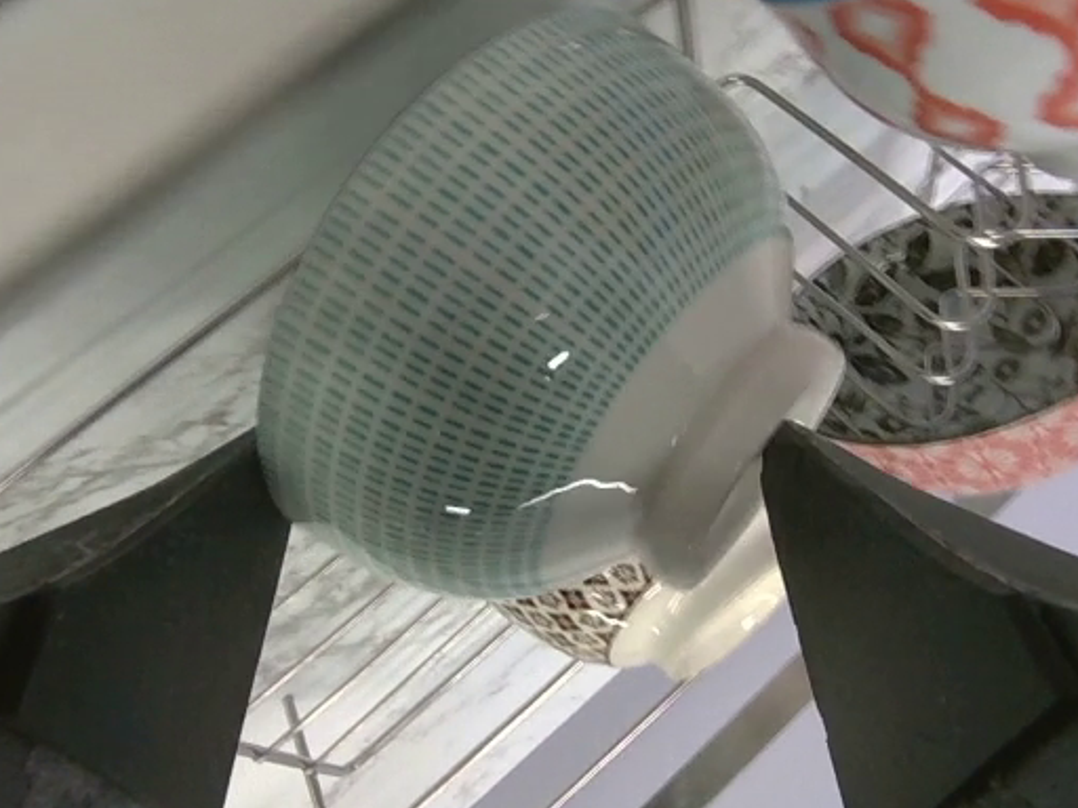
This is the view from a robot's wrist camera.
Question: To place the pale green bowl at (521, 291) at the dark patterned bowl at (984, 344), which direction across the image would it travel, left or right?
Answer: right

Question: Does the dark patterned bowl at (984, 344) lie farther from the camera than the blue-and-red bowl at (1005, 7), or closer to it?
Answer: farther

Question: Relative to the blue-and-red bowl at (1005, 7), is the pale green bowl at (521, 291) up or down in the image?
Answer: down

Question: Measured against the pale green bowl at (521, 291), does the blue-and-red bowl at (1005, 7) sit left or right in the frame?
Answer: right

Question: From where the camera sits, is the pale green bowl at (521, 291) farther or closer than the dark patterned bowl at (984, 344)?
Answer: closer

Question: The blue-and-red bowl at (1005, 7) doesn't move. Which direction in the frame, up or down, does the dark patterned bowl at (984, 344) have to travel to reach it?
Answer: up

